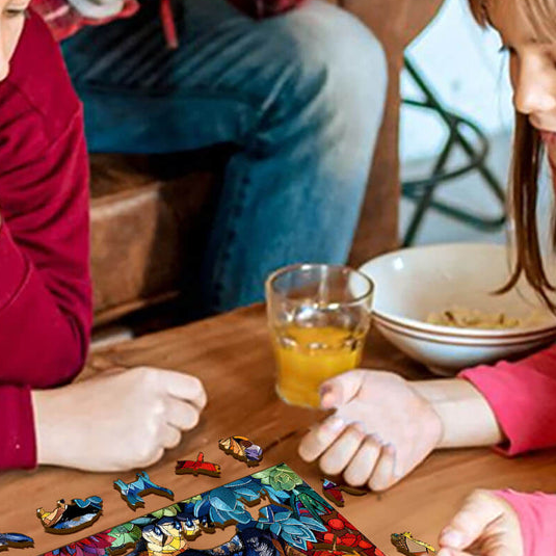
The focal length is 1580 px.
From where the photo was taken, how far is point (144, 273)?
6.89 ft

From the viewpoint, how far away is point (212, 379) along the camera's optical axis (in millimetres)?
1508

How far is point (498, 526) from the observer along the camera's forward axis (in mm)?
1146

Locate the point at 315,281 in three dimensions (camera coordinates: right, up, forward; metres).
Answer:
(0.04, 0.00, 1.55)

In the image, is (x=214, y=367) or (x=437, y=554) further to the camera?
(x=214, y=367)

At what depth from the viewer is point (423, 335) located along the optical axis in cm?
150

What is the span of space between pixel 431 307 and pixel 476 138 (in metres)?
1.88

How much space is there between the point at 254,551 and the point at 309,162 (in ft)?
3.14

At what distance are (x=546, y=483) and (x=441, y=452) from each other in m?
0.10

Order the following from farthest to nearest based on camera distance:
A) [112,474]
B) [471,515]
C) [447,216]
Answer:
[447,216]
[112,474]
[471,515]

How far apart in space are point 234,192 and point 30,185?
572 millimetres

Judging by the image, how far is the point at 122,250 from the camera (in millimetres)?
2051

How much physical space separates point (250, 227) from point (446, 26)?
1393 millimetres

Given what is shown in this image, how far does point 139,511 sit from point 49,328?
0.96 feet

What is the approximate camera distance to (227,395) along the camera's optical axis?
1480 millimetres

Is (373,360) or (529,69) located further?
(373,360)

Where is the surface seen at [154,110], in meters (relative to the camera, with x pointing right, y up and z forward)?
(-0.16, 0.22, 2.09)

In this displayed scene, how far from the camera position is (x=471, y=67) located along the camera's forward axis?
3451 mm

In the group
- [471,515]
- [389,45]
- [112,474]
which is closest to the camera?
[471,515]

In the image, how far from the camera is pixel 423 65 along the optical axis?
338cm

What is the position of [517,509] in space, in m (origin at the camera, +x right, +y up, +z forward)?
(0.18, -0.17, 1.17)

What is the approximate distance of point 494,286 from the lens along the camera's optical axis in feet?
5.44
